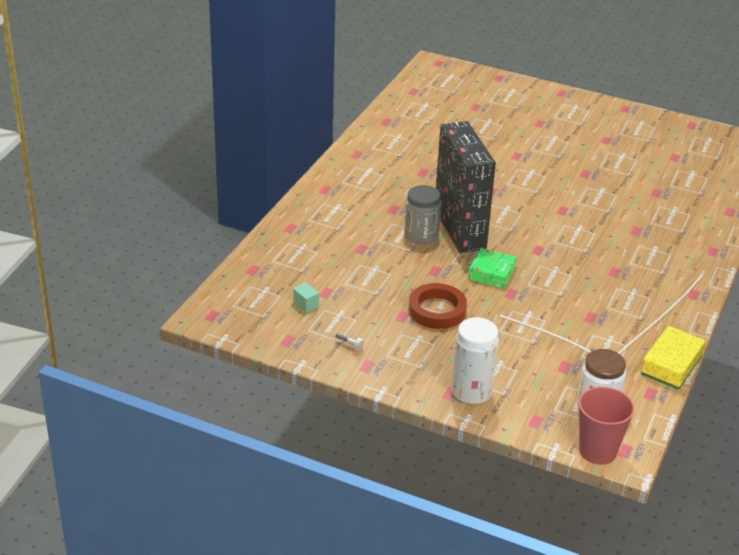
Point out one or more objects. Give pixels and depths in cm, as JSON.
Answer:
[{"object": "cup", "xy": [603, 423], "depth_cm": 216.6}]

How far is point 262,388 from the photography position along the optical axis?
353.1 centimetres

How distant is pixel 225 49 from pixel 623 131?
1.209 meters

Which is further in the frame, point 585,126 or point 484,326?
point 585,126

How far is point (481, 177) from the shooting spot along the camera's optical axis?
260.3 centimetres

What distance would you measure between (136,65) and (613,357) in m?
3.028

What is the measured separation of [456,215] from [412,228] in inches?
3.69

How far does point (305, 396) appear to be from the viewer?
3510 mm

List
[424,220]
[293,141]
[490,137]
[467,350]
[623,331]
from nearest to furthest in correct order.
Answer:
[467,350]
[623,331]
[424,220]
[490,137]
[293,141]

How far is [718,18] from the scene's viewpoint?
537.1cm

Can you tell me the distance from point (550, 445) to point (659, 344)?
0.317m

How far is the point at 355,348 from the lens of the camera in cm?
243.9

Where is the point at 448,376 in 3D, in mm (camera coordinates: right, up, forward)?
(141, -176, 2405)

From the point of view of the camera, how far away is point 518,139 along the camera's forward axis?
306.3 cm

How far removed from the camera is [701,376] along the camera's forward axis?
3.624 meters

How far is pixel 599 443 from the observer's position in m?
2.202

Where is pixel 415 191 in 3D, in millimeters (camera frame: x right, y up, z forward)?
(92, 173, 2692)

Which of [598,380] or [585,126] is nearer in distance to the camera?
[598,380]
